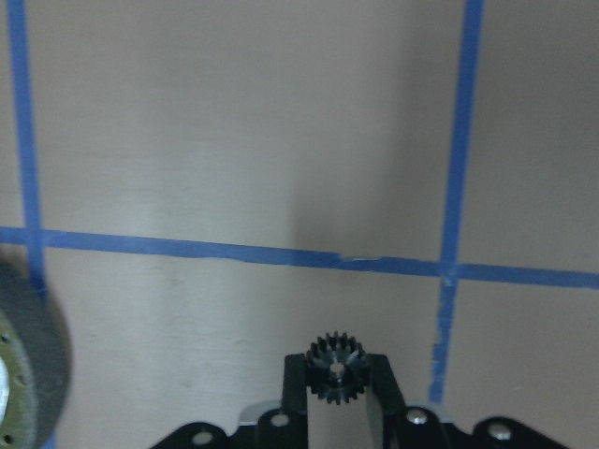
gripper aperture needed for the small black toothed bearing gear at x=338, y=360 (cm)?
2.1 cm
